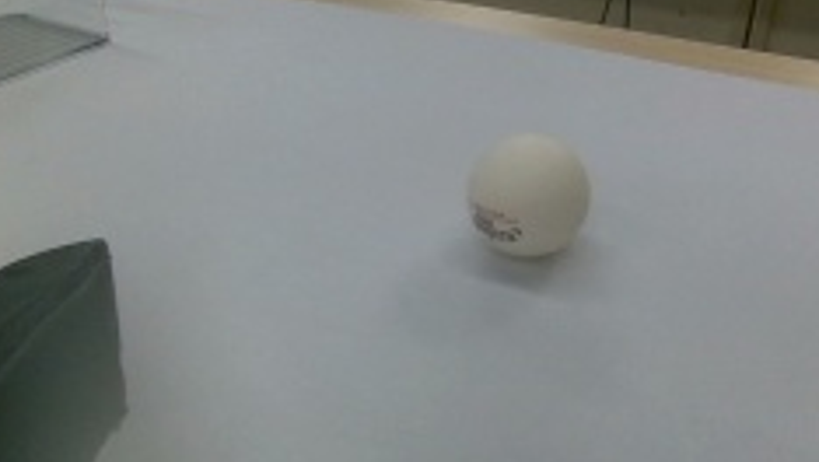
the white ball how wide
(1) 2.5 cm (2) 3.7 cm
(2)
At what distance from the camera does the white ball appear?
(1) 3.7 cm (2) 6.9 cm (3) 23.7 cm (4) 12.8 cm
(3)
